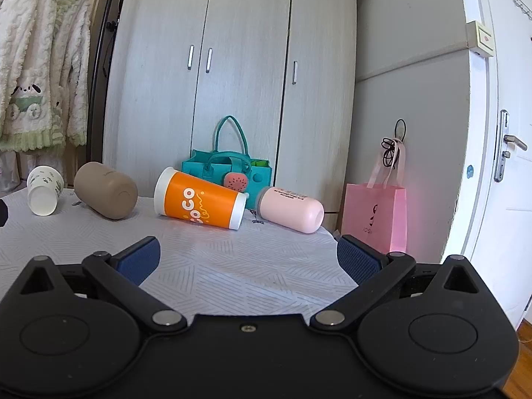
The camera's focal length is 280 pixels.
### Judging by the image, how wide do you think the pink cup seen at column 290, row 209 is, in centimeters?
5.9 cm.

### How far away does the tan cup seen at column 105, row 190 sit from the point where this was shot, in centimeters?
36.8 cm.

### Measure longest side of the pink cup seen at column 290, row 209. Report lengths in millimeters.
118 mm.

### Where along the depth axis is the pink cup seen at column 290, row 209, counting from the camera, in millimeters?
447 mm.

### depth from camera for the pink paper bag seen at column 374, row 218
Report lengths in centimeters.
87.1 cm.

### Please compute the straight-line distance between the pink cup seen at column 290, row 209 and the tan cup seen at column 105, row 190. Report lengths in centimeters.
29.2 cm.

